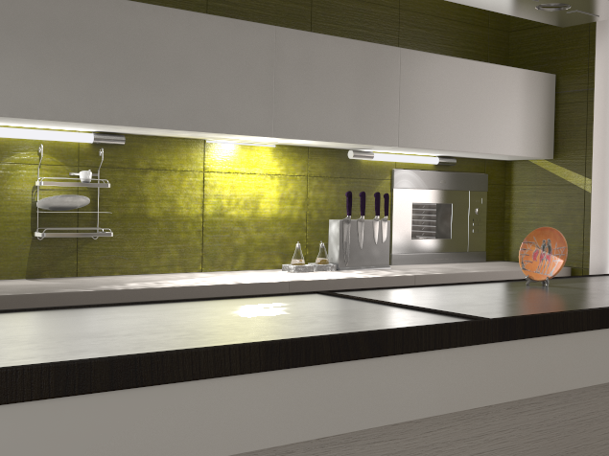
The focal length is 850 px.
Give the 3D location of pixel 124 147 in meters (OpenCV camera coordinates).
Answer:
(-0.69, -0.31, 3.31)

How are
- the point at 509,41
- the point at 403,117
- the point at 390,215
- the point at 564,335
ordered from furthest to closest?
the point at 509,41, the point at 390,215, the point at 403,117, the point at 564,335

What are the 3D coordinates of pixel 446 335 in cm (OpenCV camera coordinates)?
(30, 23, 181)

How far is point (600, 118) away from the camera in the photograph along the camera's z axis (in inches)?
163

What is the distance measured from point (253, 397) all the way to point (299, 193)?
2.30 m

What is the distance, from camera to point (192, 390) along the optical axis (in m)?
1.47

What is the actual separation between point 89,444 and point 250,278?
76.7 inches

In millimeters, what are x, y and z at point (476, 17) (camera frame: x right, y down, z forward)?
(897, -1099, 4385)

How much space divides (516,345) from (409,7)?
8.40 ft

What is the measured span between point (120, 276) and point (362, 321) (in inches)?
65.0

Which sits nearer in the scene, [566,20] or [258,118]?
[566,20]

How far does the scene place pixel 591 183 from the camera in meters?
4.11

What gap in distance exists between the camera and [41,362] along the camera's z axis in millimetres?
1354

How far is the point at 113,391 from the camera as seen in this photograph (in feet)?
4.54

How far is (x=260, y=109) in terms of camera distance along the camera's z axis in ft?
10.7

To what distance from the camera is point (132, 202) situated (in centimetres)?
334

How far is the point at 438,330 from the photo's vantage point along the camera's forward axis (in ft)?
5.88

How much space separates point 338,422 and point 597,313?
2.72ft

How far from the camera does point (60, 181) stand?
10.4ft

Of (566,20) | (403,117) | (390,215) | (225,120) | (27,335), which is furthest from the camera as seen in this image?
(390,215)

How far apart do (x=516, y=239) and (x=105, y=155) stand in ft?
7.49

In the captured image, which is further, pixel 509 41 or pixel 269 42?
pixel 509 41

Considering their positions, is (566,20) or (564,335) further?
(566,20)
